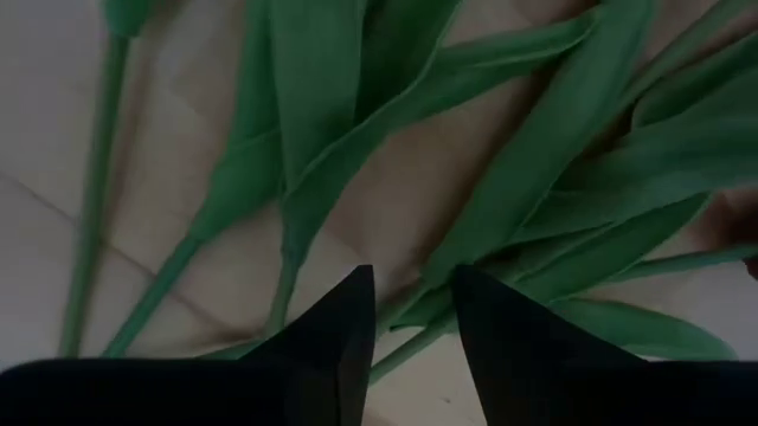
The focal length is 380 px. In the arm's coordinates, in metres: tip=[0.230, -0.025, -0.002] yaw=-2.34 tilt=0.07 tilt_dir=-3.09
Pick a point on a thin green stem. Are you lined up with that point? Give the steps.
Thin green stem: at (405, 347)
Where the gripper would land: (416, 268)
Offset right in the image ≈ -0.003 m
Offset up in the image ≈ -0.030 m
Image right, in the arm's axes = (cos(yaw), sin(yaw)) = (cos(-2.34), sin(-2.34)) = (-0.696, -0.718)
Image up, in the arm's axes = (-sin(yaw), cos(yaw)) = (0.718, -0.696)
Move = offset right × image right + offset up × image up = -0.003 × (-0.696, -0.718) + (-0.030) × (0.718, -0.696) = (-0.019, 0.023) m
Goal = tip + move = (0.230, -0.025) + (-0.019, 0.023) = (0.211, -0.002) m
Distance to move = √((-0.019)² + 0.023²) = 0.030 m
Lined up (within 0.02 m)? 0.030 ≥ 0.02, so no
